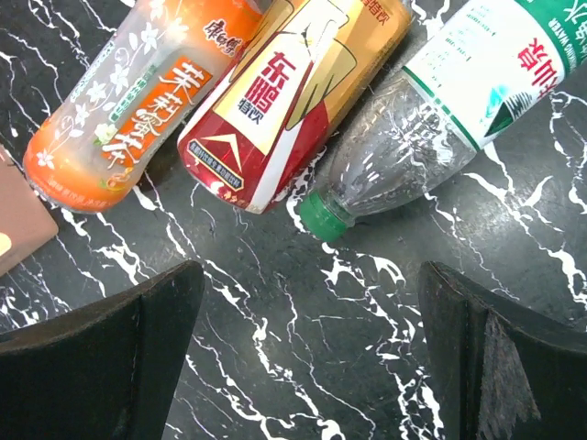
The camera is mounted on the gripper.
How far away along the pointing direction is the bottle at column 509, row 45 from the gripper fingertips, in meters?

0.091 m

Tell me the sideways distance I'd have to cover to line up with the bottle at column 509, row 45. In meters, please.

right by 0.090 m

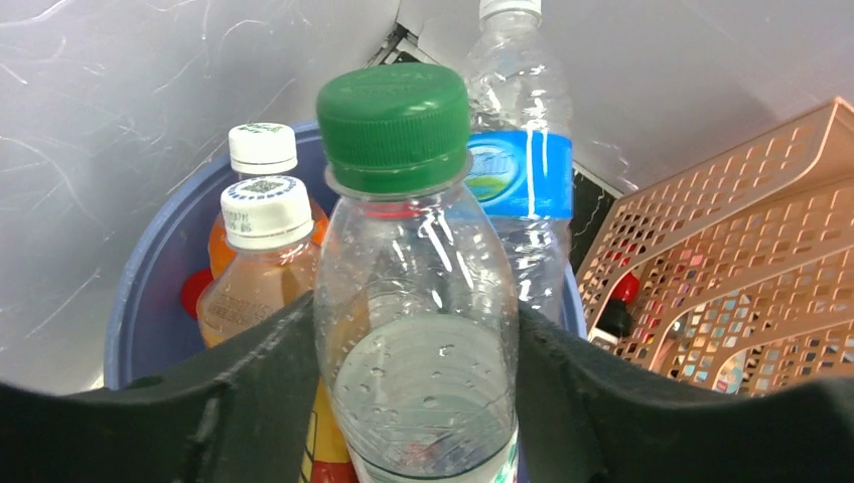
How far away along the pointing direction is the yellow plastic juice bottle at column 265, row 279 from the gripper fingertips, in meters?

0.015 m

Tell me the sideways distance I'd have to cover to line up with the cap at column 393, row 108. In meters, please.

left by 0.004 m

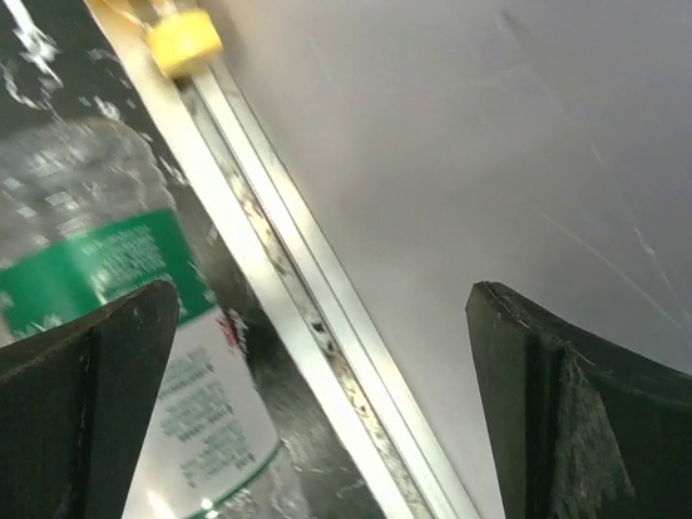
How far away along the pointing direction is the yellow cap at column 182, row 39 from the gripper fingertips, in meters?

0.127 m

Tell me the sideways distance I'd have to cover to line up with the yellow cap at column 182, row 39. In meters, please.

left by 0.061 m

